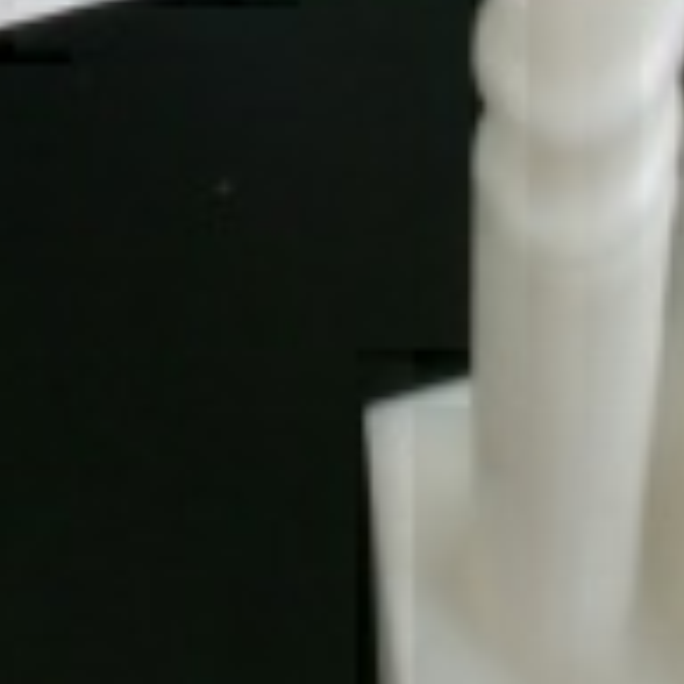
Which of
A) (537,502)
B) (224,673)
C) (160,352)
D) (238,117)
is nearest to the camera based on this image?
(537,502)

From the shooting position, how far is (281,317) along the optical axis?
8.34 inches

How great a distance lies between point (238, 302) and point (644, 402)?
0.13 meters

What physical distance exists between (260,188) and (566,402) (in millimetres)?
144

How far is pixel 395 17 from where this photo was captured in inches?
9.56

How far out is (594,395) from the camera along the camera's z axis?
0.283ft

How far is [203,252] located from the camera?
0.22m

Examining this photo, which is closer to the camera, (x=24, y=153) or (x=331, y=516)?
(x=331, y=516)

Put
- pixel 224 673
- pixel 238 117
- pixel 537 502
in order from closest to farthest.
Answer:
pixel 537 502 < pixel 224 673 < pixel 238 117

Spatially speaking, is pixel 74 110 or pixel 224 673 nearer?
pixel 224 673

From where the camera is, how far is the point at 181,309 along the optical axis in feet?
0.70

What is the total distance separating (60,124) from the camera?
238 mm

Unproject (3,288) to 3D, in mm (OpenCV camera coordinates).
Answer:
(-67, -6, 221)

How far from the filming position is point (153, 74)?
241 millimetres

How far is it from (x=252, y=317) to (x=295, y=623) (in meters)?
0.04

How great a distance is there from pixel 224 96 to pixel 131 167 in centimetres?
2.2

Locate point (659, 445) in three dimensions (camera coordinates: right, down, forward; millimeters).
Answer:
(30, 6, 109)

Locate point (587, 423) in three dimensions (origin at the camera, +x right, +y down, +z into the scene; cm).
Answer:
(1.9, 0.4, 8.8)

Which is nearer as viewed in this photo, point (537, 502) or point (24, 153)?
point (537, 502)

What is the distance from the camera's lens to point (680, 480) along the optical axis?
0.11 m

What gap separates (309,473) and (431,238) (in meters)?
0.04

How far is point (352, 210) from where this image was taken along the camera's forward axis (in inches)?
8.72
